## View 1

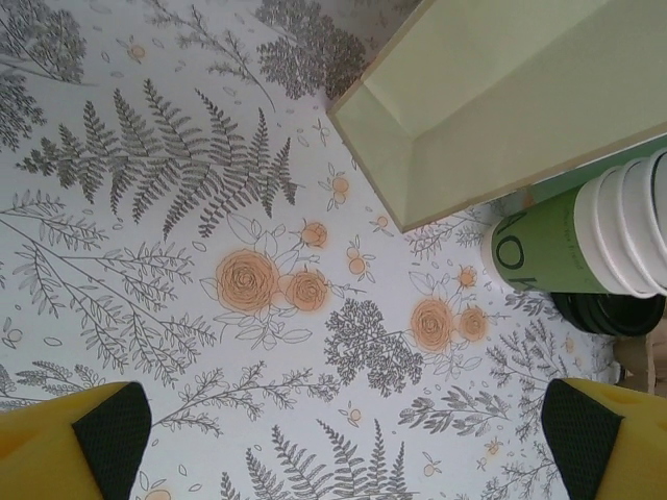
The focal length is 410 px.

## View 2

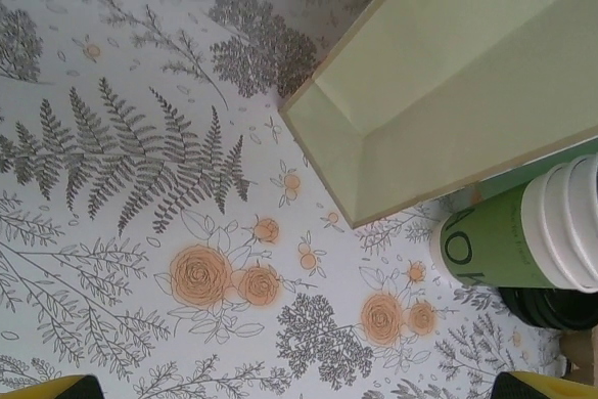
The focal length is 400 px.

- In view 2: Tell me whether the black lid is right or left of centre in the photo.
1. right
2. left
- 1.
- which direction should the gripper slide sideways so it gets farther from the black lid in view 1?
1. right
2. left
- 2.
